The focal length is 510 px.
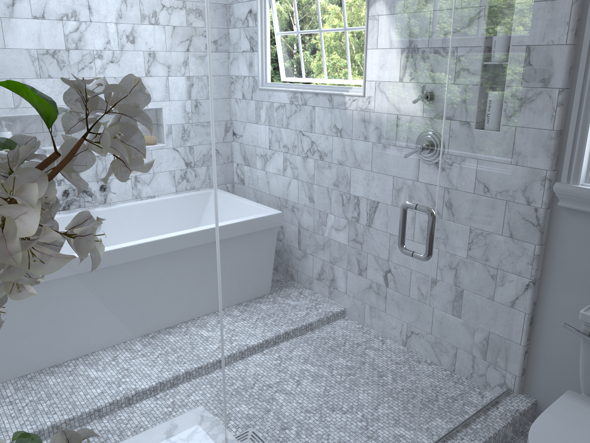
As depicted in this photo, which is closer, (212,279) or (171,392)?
(171,392)

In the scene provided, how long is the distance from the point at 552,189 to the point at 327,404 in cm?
185

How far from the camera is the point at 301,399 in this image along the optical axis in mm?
3158

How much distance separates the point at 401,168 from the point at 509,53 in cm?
145

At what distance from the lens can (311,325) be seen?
3816 mm

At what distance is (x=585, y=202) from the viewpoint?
201 centimetres

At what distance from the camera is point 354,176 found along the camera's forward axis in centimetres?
433

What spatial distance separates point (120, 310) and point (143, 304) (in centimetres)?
17

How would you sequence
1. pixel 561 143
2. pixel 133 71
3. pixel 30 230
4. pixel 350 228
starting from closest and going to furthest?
1. pixel 30 230
2. pixel 561 143
3. pixel 350 228
4. pixel 133 71

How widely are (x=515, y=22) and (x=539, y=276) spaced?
10.3ft

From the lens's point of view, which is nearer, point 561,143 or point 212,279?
point 561,143

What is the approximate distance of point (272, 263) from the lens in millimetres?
4263

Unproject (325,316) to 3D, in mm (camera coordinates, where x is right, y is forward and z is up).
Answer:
(236, 3905, -724)

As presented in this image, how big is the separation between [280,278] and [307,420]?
5.16 feet

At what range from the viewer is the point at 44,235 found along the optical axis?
0.44 metres

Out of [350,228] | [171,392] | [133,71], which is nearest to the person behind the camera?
[171,392]

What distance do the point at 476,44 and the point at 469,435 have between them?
137 inches

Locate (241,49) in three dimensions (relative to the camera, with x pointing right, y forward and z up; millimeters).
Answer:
(-552, 5294, 1782)

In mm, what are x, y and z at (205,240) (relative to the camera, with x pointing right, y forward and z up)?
(-720, 4107, -151)

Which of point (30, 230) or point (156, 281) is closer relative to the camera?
point (30, 230)

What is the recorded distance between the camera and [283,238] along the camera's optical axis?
14.9ft

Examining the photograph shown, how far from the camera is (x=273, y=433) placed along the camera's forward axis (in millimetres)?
2932

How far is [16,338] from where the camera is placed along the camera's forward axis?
12.1 feet
